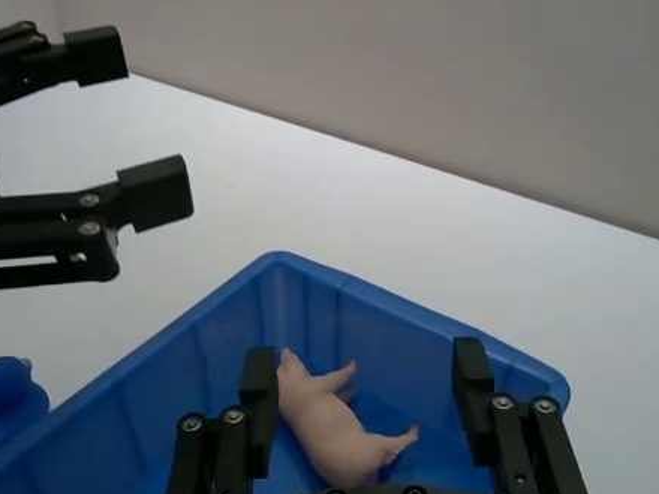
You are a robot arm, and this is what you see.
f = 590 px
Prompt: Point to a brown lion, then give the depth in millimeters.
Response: The camera can't see the brown lion from here.

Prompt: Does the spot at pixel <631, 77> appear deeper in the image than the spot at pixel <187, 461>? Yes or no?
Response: Yes

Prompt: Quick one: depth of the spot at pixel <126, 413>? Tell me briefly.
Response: Close to 280 mm.

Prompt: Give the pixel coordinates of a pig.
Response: <327, 422>

